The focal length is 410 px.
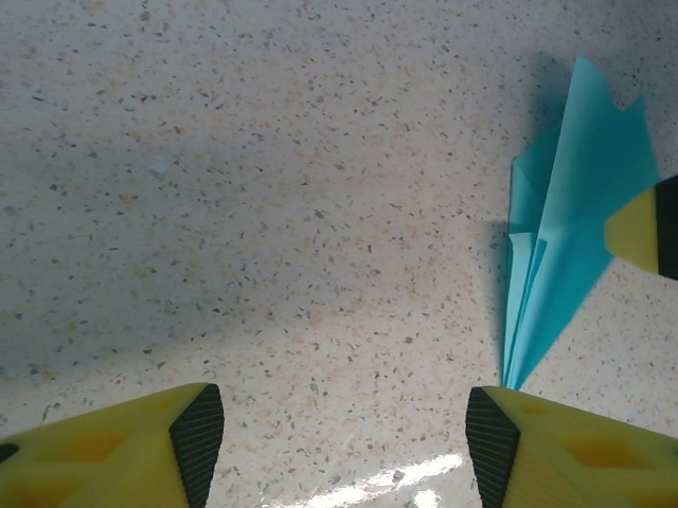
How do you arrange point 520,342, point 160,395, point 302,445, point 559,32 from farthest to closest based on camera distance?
1. point 559,32
2. point 520,342
3. point 302,445
4. point 160,395

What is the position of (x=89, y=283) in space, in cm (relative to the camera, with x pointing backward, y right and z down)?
(-16.3, -10.0, 1.2)

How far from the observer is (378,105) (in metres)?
0.213

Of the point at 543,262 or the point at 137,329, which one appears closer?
the point at 137,329

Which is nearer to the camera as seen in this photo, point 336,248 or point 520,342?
point 336,248

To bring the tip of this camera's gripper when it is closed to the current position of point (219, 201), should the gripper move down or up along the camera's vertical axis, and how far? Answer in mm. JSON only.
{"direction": "up", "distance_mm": 57}

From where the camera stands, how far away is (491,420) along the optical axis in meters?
0.079

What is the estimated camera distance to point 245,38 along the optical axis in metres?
0.196

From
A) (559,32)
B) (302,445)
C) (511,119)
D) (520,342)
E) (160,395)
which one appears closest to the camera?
(160,395)

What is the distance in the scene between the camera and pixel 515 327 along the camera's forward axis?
0.218 meters

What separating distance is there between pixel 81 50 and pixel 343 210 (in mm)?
133

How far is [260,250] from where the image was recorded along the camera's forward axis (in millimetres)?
185

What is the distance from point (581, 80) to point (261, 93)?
182 mm

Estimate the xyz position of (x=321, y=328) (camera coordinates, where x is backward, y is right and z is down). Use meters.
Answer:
(-0.189, -0.008, 0.034)

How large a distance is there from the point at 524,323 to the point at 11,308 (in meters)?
0.233

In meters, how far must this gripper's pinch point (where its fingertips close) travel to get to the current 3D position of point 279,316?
0.095

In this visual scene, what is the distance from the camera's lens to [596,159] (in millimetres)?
232

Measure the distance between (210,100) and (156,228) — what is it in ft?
0.209

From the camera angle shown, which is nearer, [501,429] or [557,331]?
[501,429]

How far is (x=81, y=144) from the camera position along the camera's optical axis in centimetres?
16.9

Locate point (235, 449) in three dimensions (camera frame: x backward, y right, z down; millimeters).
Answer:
(-171, -43, 82)

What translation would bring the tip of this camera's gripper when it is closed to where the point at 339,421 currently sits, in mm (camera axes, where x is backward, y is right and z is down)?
(-92, -1, 42)

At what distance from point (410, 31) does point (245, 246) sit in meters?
0.150

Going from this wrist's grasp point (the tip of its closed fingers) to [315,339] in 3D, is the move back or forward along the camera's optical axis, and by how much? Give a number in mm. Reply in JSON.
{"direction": "forward", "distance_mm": 94}

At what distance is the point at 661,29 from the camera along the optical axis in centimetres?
28.8

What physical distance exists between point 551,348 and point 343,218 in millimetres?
136

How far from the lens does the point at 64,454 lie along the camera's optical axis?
2.48 inches
